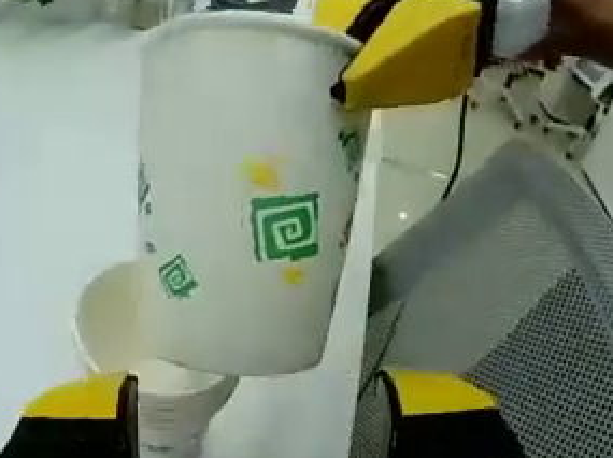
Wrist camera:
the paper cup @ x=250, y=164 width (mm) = 55
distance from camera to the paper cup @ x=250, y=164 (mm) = 101
